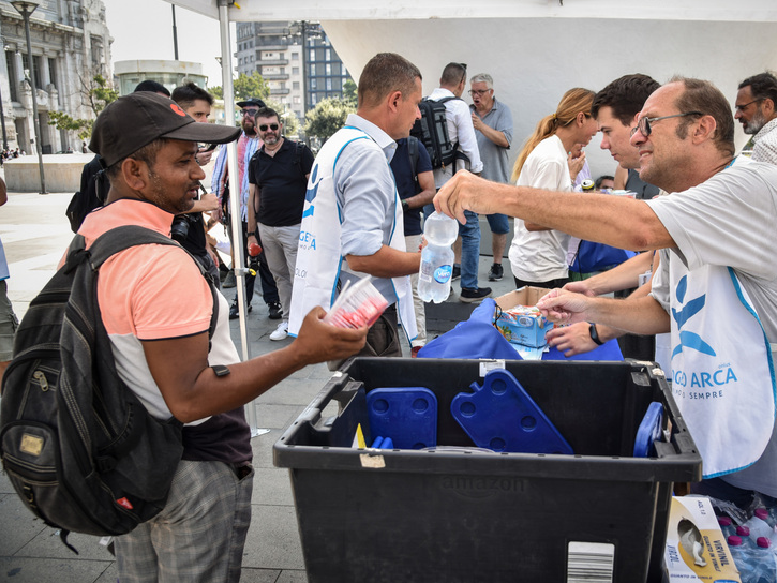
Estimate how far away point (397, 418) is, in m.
1.647
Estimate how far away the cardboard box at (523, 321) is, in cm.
265.4
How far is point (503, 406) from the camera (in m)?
1.626
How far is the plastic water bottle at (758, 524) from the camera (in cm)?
175.1
